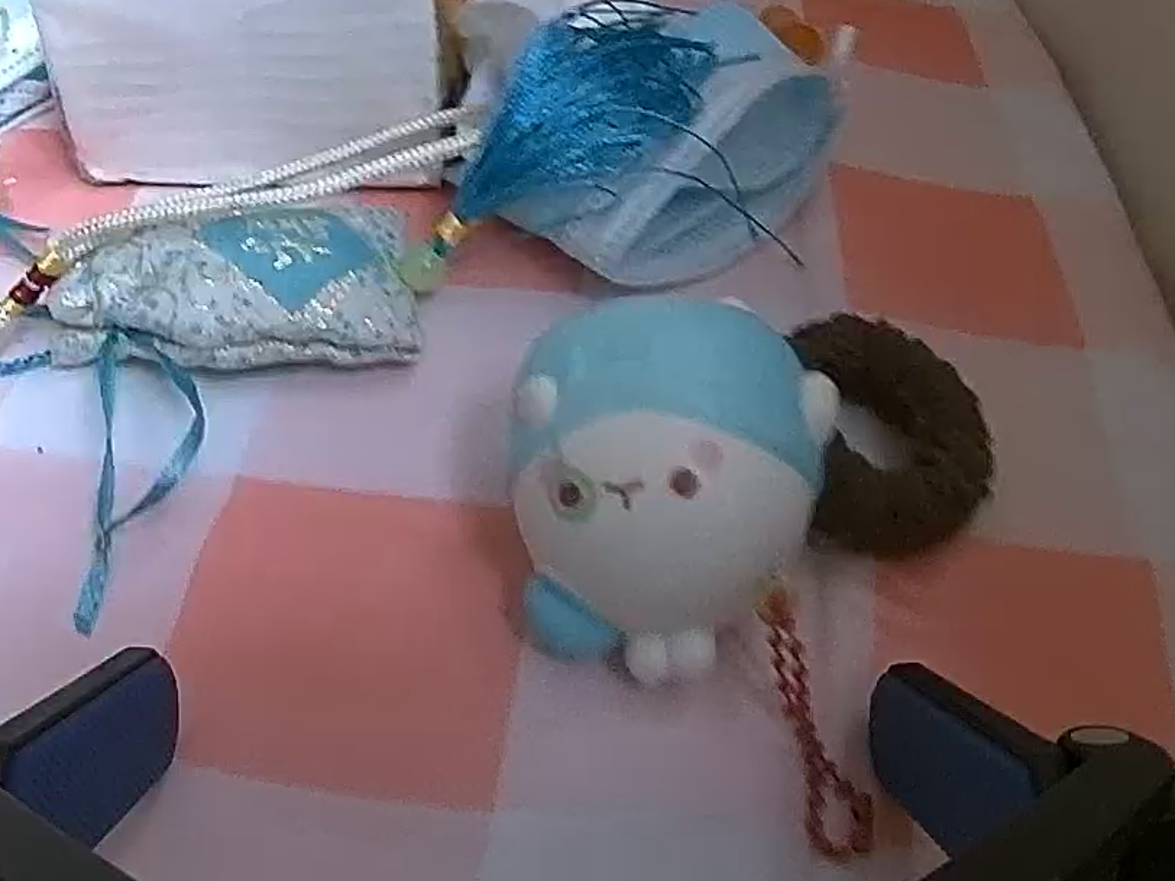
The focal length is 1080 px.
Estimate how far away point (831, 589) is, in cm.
17.1
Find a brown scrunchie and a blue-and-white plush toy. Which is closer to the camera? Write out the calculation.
Brown scrunchie: pixel (906, 511), depth ≈ 16.7 cm
Blue-and-white plush toy: pixel (673, 426), depth ≈ 13.9 cm
Depths: 13.9 < 16.7
Closer: blue-and-white plush toy
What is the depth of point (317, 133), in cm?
23.7
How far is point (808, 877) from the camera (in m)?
0.14
